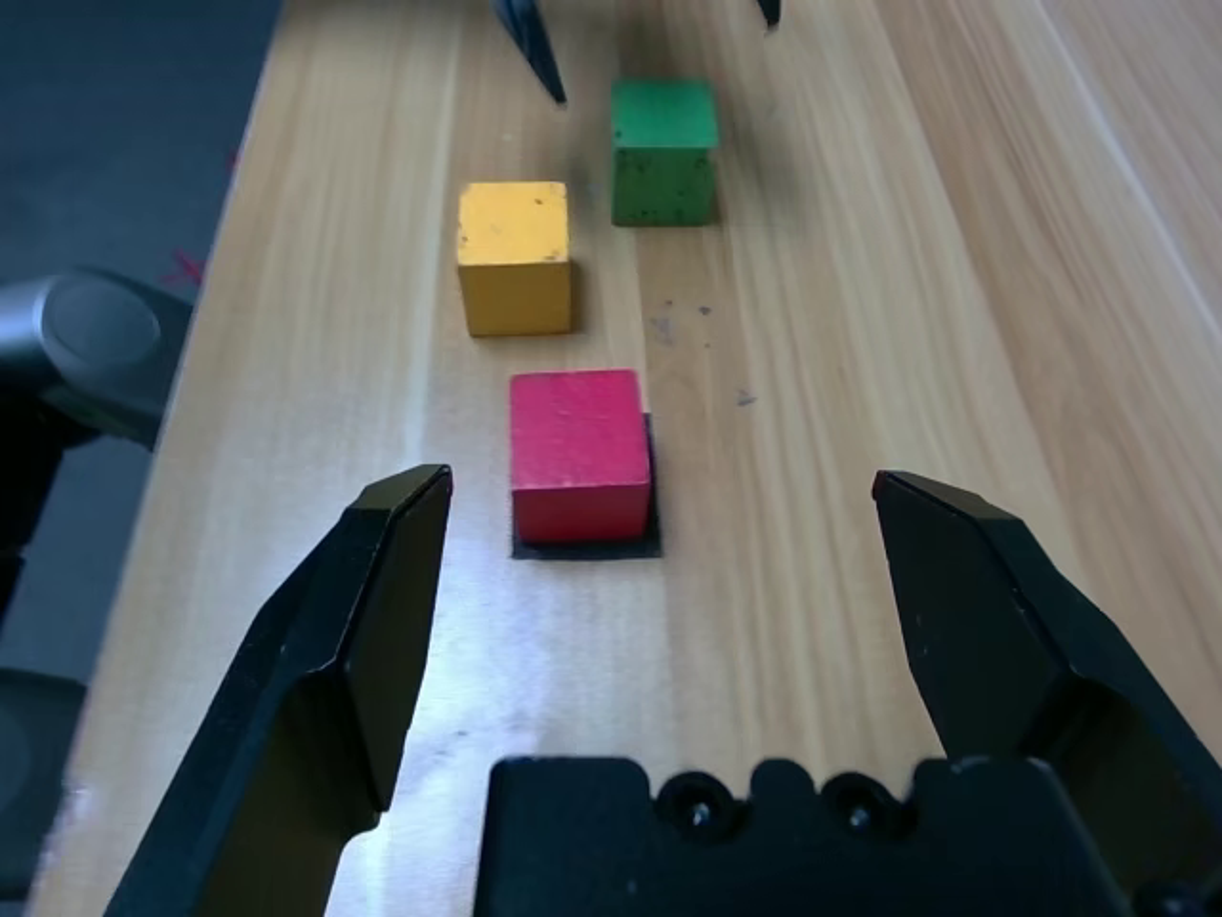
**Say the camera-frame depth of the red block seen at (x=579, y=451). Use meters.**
Roughly 0.219 meters.

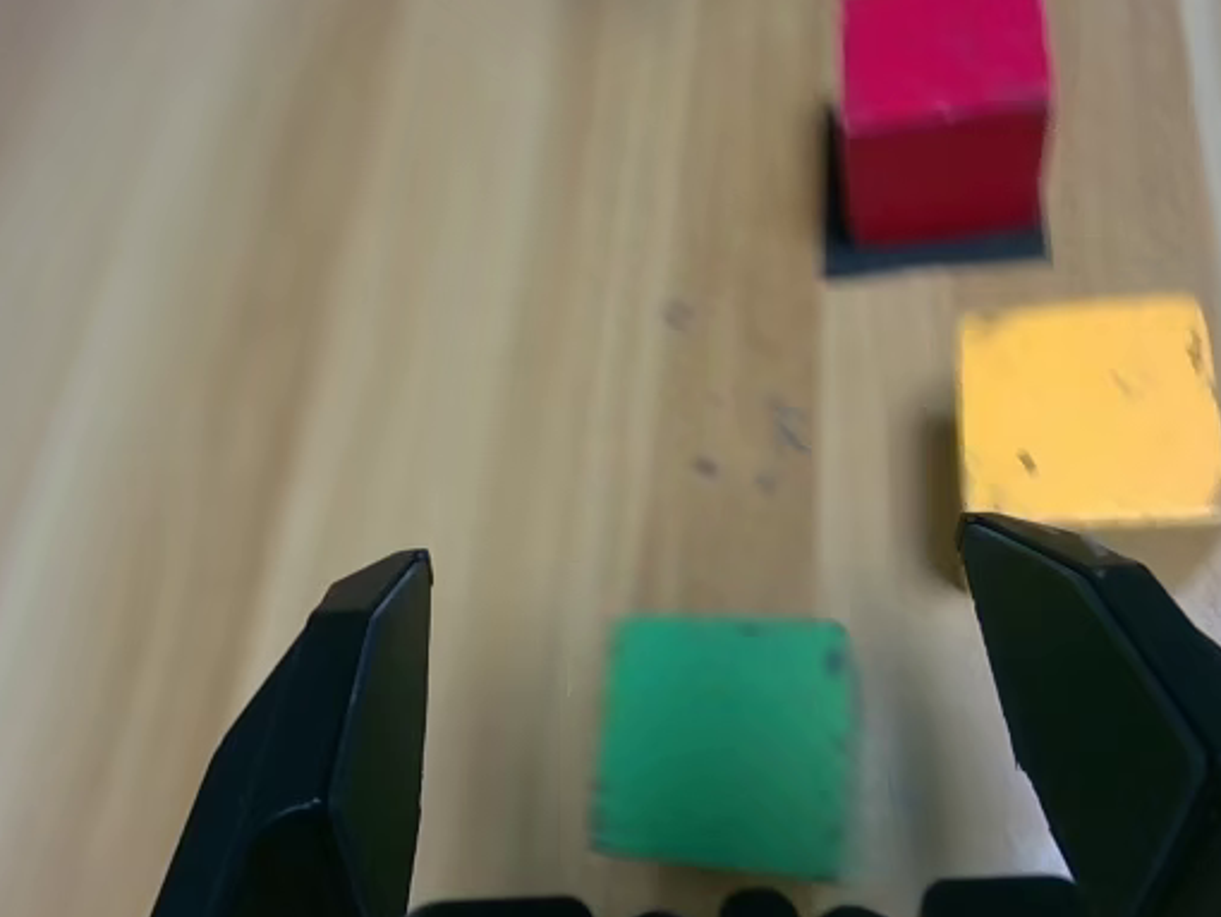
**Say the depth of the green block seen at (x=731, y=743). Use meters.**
Roughly 0.150 meters.

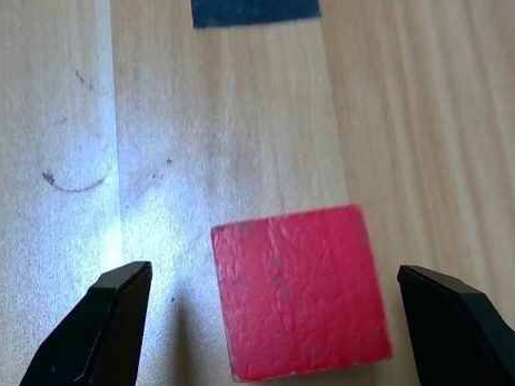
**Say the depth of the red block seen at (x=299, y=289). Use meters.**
Roughly 0.107 meters.

